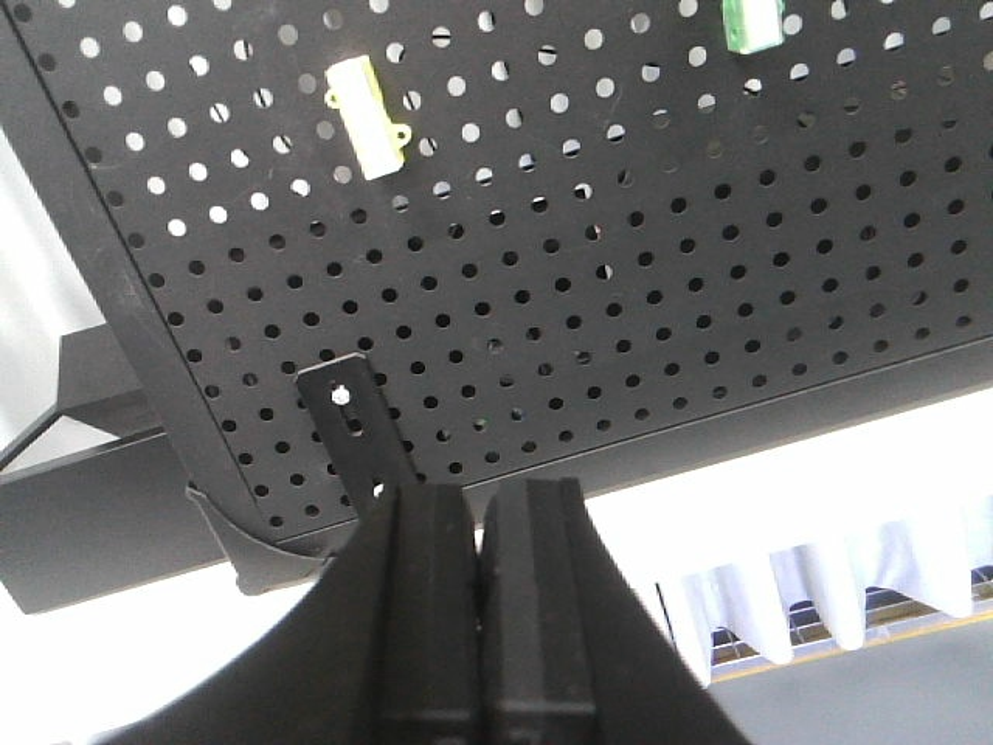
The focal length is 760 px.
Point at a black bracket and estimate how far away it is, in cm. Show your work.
Position in the image: (339, 391)
Edges: (324, 446), (390, 416)
Apparent size = √((390 - 324)² + (446 - 416)²) = 72 px
Physical size ≈ 2.9 cm
Depth = focal length · physical size / apparent size = 760 · 2.9 / 72 = 30.6 cm
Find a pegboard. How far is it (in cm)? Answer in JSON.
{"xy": [643, 232], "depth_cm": 27.4}
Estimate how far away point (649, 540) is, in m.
0.306
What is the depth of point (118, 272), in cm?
27.8
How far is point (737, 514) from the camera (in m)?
0.305
